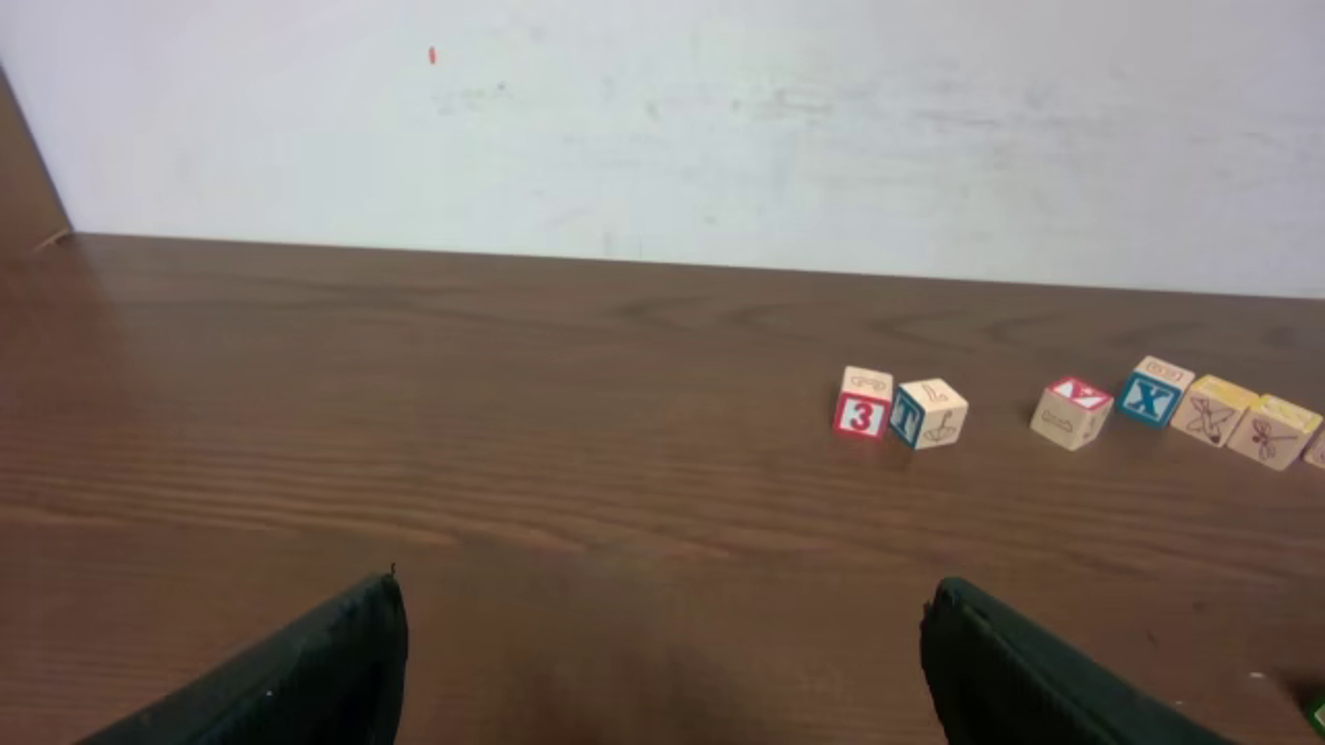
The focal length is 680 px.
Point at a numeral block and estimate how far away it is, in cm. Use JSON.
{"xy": [1073, 406], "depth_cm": 39.6}
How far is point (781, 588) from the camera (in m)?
0.309
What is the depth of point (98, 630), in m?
0.274
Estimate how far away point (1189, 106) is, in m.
0.528
